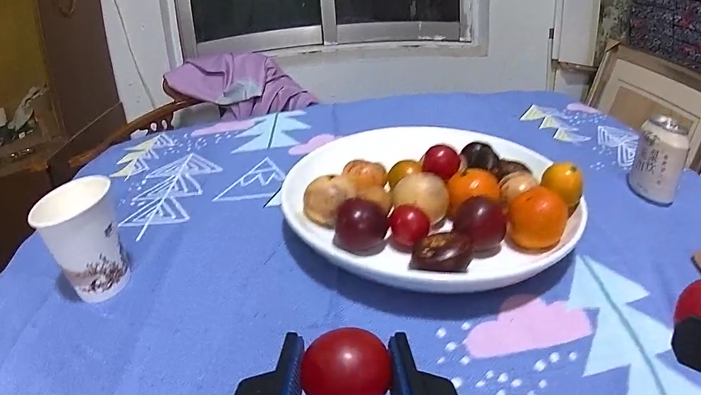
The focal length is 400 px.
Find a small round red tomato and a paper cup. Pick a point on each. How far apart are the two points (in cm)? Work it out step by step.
Small round red tomato: at (408, 223), depth ≈ 27.4 cm
Paper cup: at (73, 217), depth ≈ 22.4 cm
Gap in the image plane ≈ 23.0 cm
Depth gap = 27.4 - 22.4 = 5.0 cm
Distance = √(gap in the image plane² + depth gap²) = √(23.0² + 5.0²) = 23.5 cm
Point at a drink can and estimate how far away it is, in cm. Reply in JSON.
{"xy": [662, 150], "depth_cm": 30.6}
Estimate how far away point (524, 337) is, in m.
0.225
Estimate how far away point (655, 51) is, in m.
1.021
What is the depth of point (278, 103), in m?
0.990
